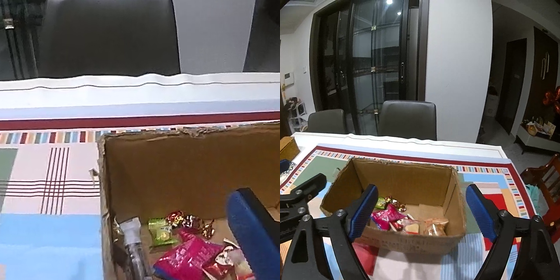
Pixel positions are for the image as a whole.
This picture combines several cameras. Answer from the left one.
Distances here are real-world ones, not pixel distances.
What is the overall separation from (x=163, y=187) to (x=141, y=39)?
586 millimetres

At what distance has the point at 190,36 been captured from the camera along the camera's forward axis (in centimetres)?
131.9

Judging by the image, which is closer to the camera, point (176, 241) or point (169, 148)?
point (169, 148)

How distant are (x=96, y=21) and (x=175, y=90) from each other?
0.349 meters

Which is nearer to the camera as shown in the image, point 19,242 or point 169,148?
point 169,148

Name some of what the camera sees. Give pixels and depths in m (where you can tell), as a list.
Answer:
- patterned tablecloth (38, 245): 0.330 m
- pink packet (188, 258): 0.291 m
- small clear bottle (136, 258)
- open cardboard box (215, 157): 0.290 m
- green candy (159, 230): 0.331 m

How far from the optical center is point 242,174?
0.313 meters

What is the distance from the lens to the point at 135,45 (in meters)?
0.801

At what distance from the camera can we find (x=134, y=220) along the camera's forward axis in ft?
1.100

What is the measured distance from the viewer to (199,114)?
53.0 cm

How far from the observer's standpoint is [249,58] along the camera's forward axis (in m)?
2.258

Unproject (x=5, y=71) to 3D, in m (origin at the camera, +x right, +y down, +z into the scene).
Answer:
(-0.737, -0.368, 1.514)

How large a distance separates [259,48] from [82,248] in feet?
8.342

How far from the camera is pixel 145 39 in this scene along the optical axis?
0.797m

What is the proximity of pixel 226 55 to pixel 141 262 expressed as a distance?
4.224 feet

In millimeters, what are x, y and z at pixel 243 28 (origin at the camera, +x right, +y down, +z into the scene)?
(500, -512, 1304)

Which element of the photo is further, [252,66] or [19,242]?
[252,66]

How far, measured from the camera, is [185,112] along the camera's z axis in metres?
0.532
